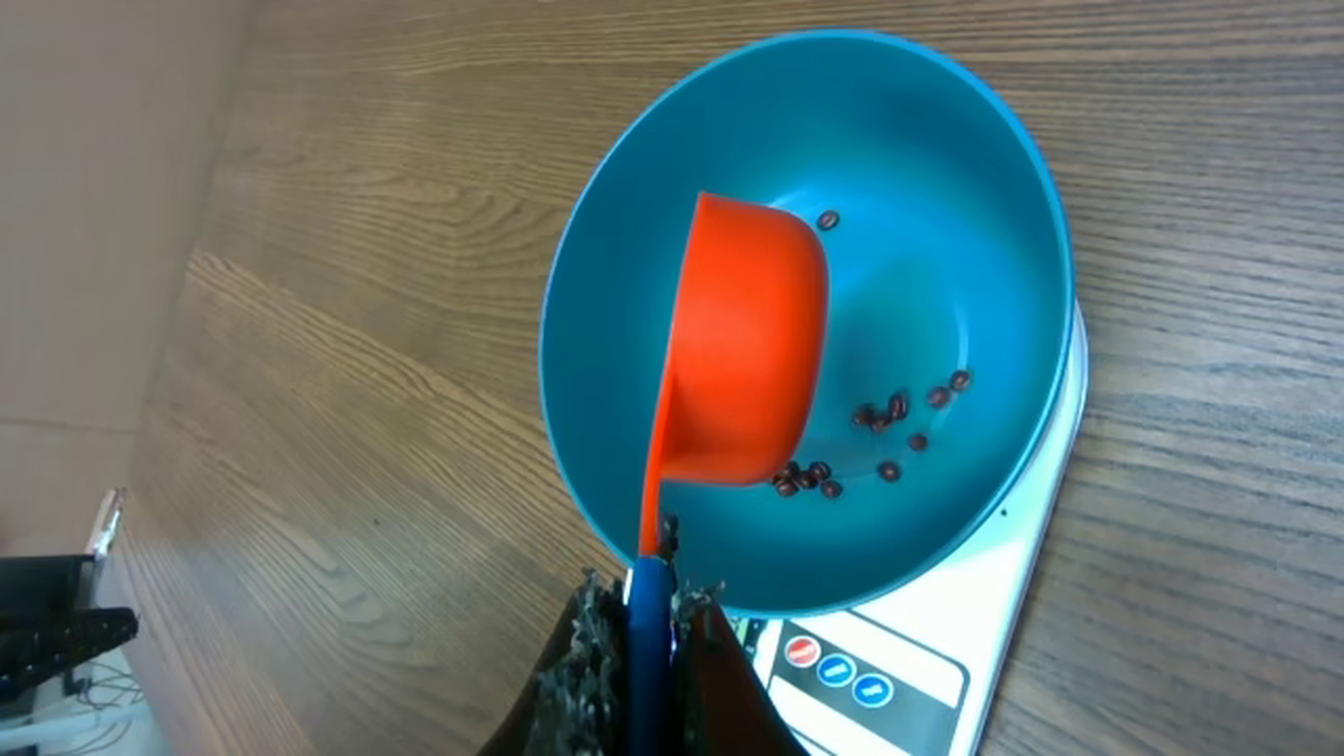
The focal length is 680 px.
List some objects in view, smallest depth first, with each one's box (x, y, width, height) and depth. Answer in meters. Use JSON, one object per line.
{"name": "blue bowl", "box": [540, 32, 535, 583], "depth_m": 0.225}
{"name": "white kitchen scale", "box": [737, 309, 351, 447], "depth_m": 0.231}

